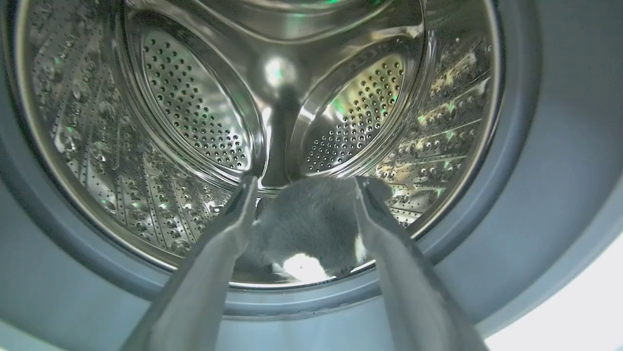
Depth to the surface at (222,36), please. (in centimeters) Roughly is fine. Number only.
39
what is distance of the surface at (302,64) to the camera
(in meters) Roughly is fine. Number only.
0.42
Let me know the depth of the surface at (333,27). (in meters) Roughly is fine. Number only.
0.40
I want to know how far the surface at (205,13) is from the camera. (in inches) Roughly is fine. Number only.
14
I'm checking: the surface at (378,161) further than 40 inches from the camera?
no
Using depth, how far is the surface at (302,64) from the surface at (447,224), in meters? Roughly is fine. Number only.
0.36
